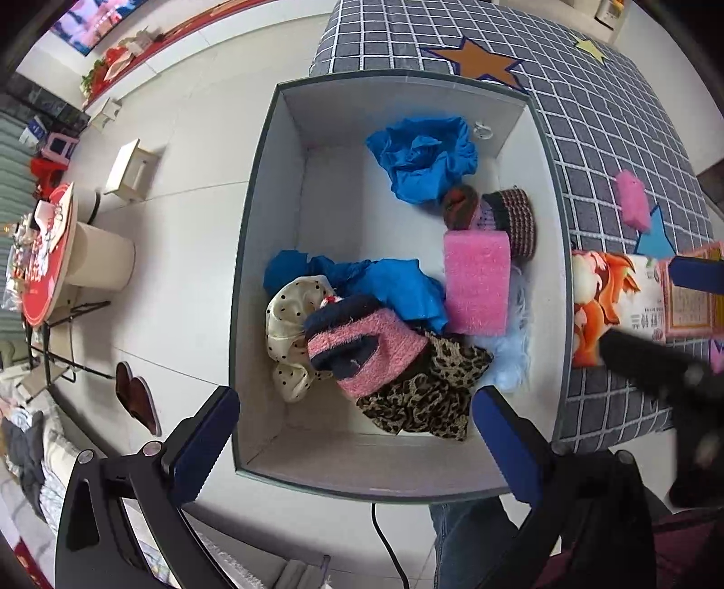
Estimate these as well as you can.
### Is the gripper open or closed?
Wide open

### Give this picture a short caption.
Soft items in an open box

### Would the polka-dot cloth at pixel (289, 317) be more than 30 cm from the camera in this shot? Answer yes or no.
No

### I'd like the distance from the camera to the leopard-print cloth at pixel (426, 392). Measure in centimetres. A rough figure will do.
Approximately 16 cm.

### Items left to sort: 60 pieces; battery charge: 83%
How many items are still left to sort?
There are 60 pieces left to sort.

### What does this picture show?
A gripper is held over an open box containing crumpled fabric pieces and other soft items, with a checked cloth beside it and a tiled room in the background.

